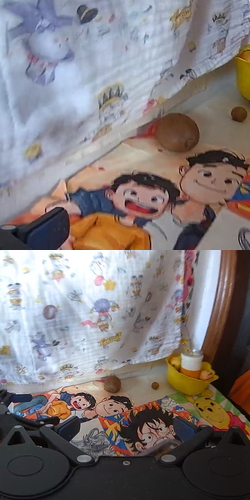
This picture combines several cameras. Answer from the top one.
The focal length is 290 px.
From the image, the width of the brown kiwi at pixel (178, 132) is estimated at 59 millimeters.
Of the small brown nut at pixel (238, 114) and the brown kiwi at pixel (178, 132), the more remote from the camera is the small brown nut.
